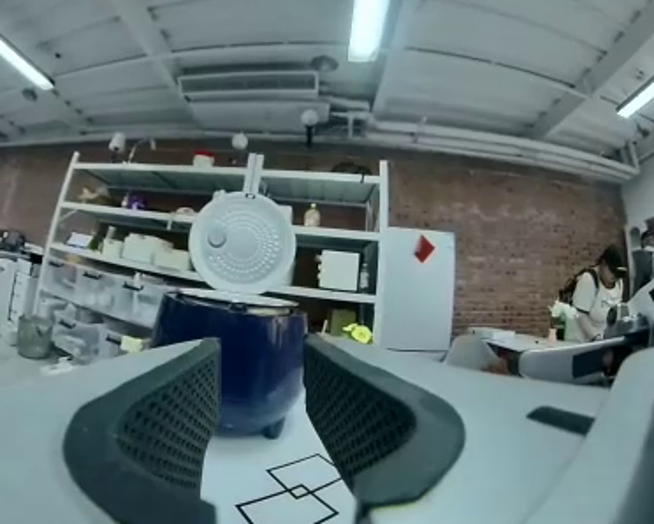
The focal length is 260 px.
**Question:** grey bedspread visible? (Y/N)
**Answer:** N

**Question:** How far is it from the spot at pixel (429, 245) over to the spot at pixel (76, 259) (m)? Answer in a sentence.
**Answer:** That's roughly 2.83 meters.

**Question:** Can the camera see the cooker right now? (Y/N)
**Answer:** Y

